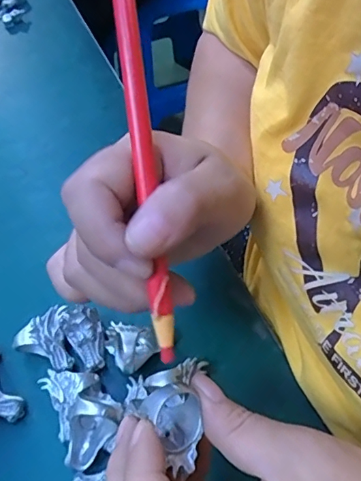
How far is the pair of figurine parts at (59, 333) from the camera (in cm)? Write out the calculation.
Opposite edges: (14, 339), (104, 339)
True span ~ 5.5 cm
Span in pixels = 104 - 14 = 90 px
Focal length ~ 460 px
Distance = focal length * true span / span in pixels = 460 * 5.5 / 90 = 28.1 cm
